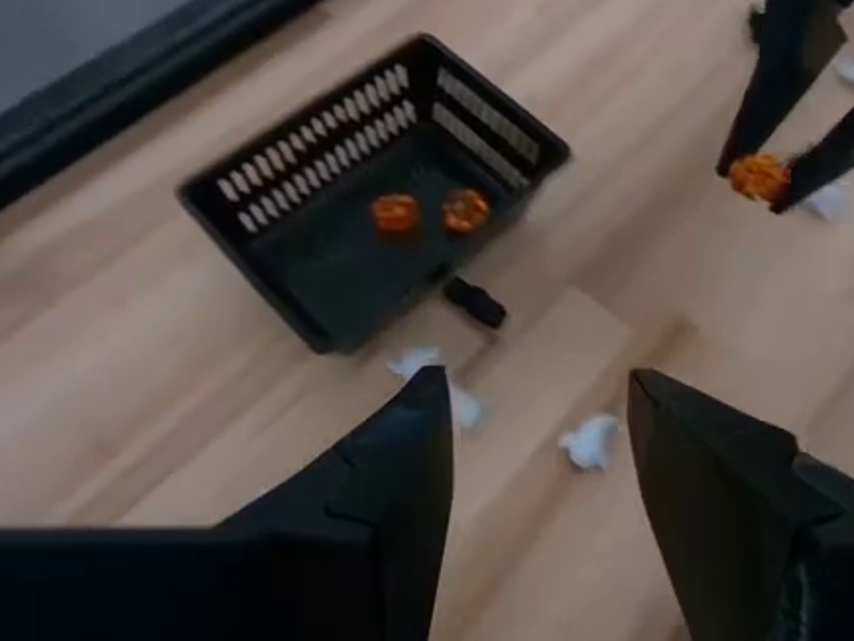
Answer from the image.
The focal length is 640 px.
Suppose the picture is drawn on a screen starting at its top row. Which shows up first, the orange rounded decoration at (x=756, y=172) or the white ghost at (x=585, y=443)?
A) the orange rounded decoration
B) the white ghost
A) the orange rounded decoration
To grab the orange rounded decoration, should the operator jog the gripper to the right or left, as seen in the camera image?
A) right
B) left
A) right
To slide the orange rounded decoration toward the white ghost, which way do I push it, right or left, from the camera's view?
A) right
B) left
B) left
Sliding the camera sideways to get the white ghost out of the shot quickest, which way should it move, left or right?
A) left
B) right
A) left
